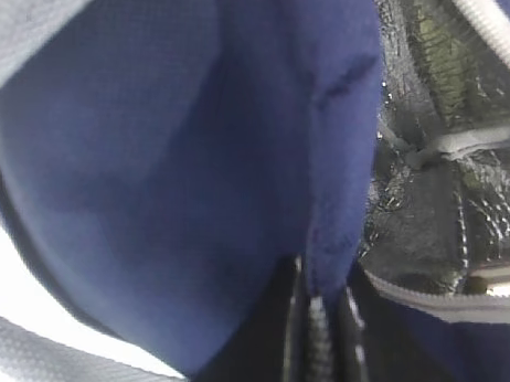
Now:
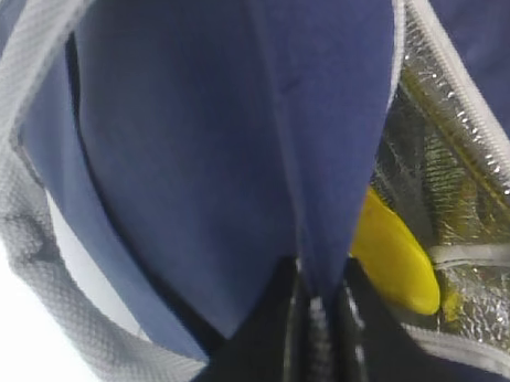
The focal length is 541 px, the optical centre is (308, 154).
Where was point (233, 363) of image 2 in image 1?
on the gripper
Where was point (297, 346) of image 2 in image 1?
on the gripper
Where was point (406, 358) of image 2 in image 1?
on the gripper
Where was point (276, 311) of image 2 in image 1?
on the gripper
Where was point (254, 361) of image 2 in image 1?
on the gripper
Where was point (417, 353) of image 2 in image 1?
on the gripper
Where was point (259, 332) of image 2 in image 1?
on the gripper
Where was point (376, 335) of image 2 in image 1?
on the gripper
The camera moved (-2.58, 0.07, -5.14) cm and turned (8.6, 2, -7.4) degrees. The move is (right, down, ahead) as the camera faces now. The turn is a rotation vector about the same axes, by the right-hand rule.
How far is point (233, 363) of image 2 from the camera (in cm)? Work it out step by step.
Same point in image 1: it moves with the camera, so can't triangulate
Estimated depth: about 7.7 cm
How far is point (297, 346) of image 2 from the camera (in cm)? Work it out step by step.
Same point in image 1: it moves with the camera, so can't triangulate
Estimated depth: about 8.8 cm
